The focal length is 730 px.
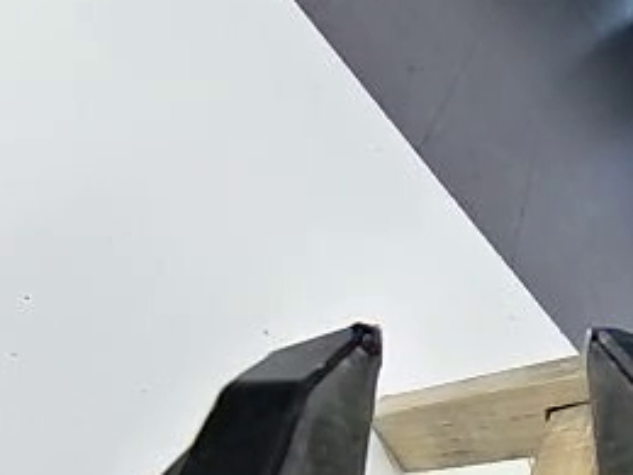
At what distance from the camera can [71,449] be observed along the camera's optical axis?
0.239 m

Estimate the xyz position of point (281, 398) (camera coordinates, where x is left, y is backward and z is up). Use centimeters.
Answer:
(0.3, -7.6, -1.6)

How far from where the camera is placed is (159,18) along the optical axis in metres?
0.380

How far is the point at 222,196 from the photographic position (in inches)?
13.58

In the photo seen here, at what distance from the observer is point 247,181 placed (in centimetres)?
36.3

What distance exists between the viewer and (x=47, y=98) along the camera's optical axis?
30.8 cm

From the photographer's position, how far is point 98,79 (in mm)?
331

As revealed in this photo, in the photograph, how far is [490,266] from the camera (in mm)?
497

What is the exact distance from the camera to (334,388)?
81mm

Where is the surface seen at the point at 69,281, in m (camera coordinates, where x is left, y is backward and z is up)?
(0.078, -0.270, -0.016)

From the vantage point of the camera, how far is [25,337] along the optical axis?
24.9 centimetres

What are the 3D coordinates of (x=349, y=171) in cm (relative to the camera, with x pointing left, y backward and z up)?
(-1.9, -42.9, 3.7)

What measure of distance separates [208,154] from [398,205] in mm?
134

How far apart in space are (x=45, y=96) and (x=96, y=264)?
0.228 ft

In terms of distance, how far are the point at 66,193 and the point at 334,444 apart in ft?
0.755
